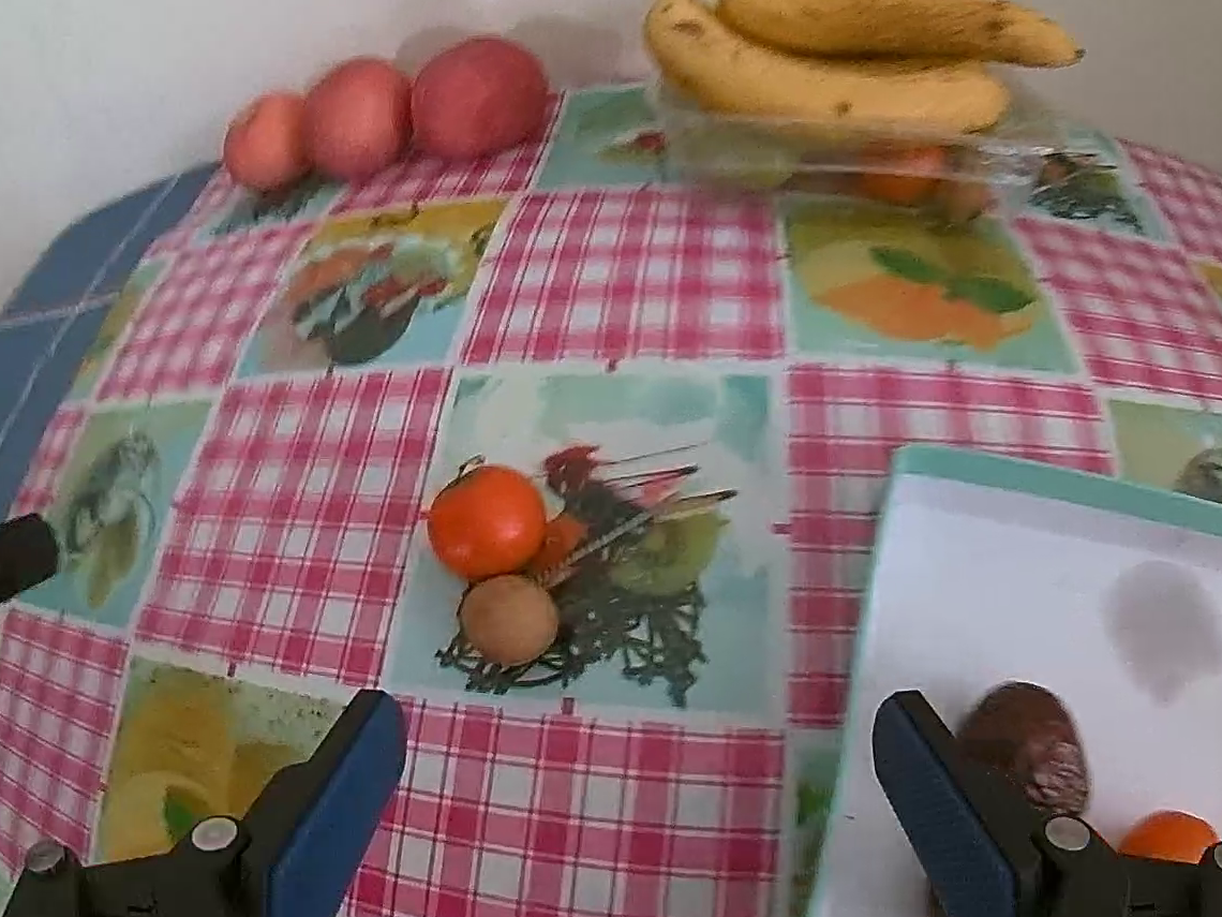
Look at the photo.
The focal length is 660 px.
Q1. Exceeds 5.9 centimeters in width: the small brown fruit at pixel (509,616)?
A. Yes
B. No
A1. B. No

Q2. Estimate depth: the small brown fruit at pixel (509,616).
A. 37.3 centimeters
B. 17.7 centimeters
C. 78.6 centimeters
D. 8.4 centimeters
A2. B. 17.7 centimeters

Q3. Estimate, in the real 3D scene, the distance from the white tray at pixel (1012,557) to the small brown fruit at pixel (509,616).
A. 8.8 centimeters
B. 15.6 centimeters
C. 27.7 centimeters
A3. B. 15.6 centimeters

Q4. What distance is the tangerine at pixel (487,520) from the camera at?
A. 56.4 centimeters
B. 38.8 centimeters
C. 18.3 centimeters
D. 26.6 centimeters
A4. C. 18.3 centimeters

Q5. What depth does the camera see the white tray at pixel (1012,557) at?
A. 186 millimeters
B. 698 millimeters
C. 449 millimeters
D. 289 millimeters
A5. A. 186 millimeters

